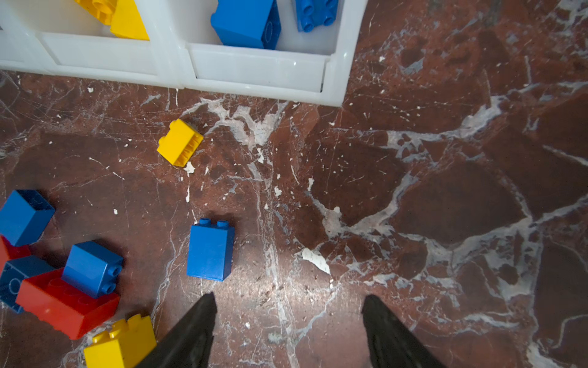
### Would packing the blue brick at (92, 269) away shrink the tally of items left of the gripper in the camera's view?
yes

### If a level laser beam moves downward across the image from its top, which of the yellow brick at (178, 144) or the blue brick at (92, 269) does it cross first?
the yellow brick

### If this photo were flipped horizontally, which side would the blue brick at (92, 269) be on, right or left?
right

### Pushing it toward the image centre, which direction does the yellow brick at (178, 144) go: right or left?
right

